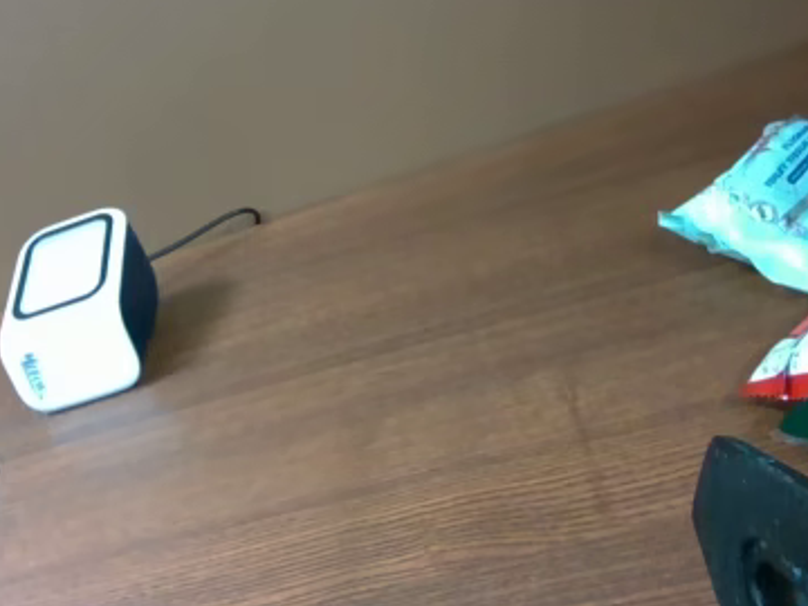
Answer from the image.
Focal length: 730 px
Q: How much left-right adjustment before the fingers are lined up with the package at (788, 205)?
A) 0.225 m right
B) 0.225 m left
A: A
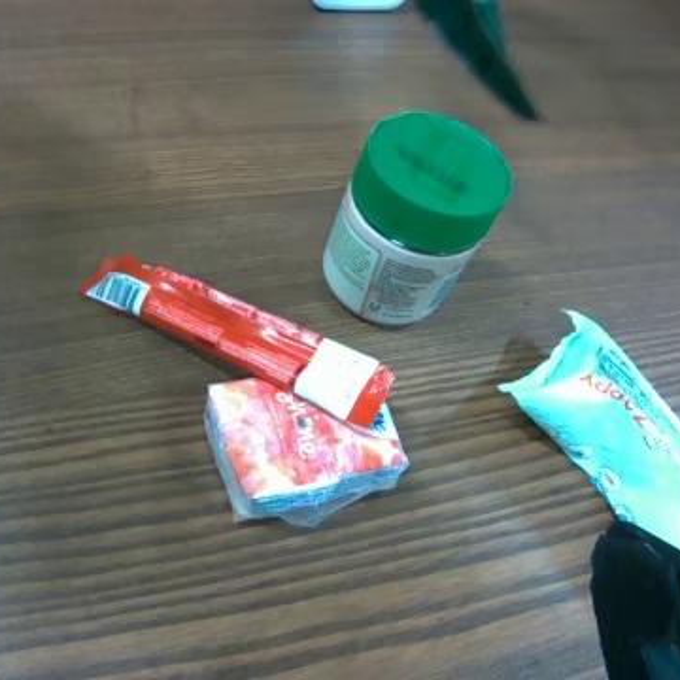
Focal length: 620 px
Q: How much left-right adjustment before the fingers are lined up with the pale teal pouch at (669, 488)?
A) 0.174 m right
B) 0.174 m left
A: A
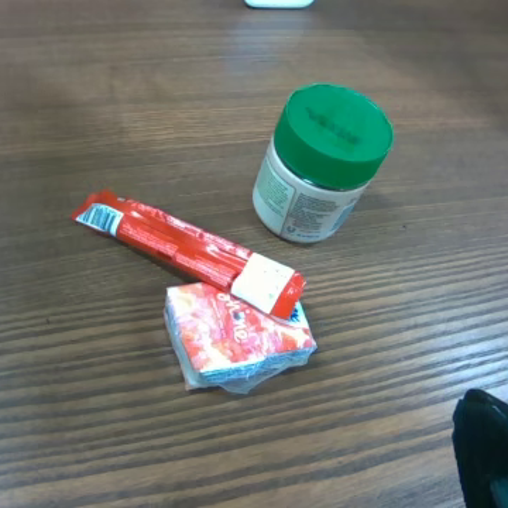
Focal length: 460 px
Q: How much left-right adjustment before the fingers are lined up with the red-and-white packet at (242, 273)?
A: 0.012 m right
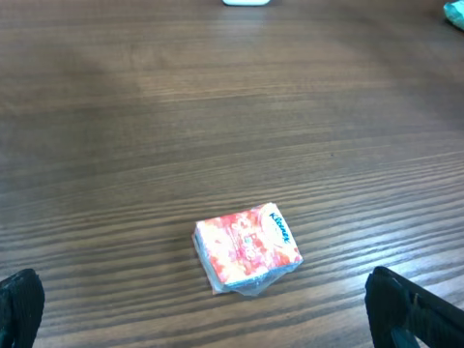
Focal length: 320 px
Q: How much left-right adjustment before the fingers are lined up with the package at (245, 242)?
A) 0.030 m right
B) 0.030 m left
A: A
